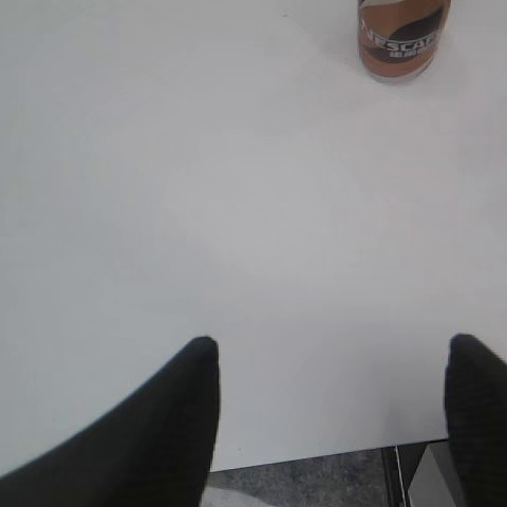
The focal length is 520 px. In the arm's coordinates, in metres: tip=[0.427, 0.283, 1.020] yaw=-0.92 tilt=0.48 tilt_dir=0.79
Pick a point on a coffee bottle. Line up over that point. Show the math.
Coffee bottle: at (400, 31)
Where the gripper would land: (351, 319)
Error right in the image ≈ 0.030 m
Error up in the image ≈ 0.176 m
Image right, in the arm's axes = (cos(yaw), sin(yaw)) = (cos(-0.92), sin(-0.92)) = (0.606, -0.796)
Image up, in the arm's axes = (-sin(yaw), cos(yaw)) = (0.796, 0.606)
Move = error right * image right + error up * image up = 0.030 * (0.606, -0.796) + 0.176 * (0.796, 0.606) = (0.158, 0.083) m
New position = tip + move = (0.427, 0.283) + (0.158, 0.083) = (0.585, 0.366) m
Distance to move = sqrt(0.158^2 + 0.083^2) = 0.178 m
Lined up before moving (within 0.02 m)? 0.178 >= 0.02, so no
